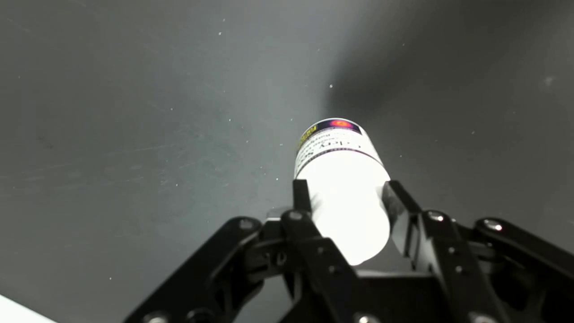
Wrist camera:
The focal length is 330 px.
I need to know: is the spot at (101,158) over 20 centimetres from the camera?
yes
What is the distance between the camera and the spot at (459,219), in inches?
13.9 inches
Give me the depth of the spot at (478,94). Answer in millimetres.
309 millimetres
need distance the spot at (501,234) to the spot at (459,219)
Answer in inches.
10.4 inches
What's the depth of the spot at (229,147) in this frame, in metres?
0.362 metres
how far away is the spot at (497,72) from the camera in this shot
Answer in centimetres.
30.0 centimetres
